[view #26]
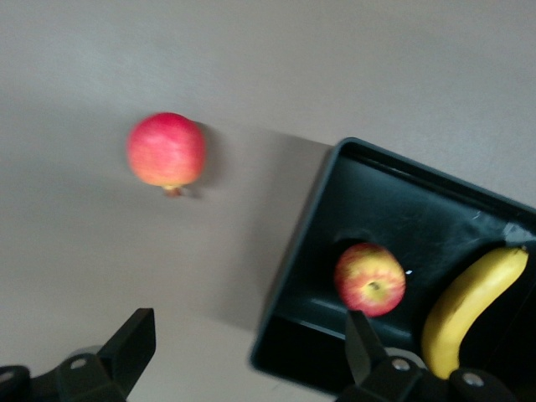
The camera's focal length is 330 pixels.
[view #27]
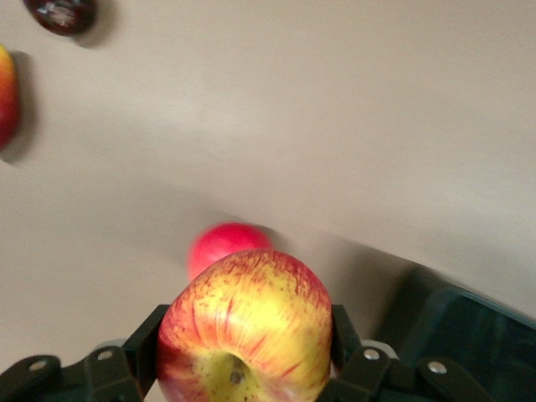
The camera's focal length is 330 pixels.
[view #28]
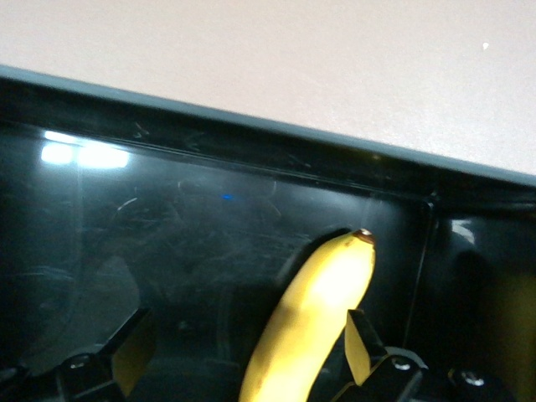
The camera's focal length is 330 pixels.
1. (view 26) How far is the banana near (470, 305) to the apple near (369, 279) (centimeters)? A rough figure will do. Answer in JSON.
{"estimate_cm": 13}
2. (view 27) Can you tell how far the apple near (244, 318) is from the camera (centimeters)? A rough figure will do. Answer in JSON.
{"estimate_cm": 11}
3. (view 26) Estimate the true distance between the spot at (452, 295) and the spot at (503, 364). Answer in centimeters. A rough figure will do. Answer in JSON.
{"estimate_cm": 12}
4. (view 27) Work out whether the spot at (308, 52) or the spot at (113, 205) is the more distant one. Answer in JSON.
{"estimate": "spot at (113, 205)"}
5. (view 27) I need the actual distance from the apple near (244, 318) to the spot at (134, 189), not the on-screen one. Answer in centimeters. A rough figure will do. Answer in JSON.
{"estimate_cm": 28}
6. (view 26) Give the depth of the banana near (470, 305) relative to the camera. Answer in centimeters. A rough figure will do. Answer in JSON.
{"estimate_cm": 35}
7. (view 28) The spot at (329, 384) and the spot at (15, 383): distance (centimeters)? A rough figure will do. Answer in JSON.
{"estimate_cm": 18}
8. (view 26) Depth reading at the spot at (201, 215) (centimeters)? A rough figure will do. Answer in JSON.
{"estimate_cm": 39}
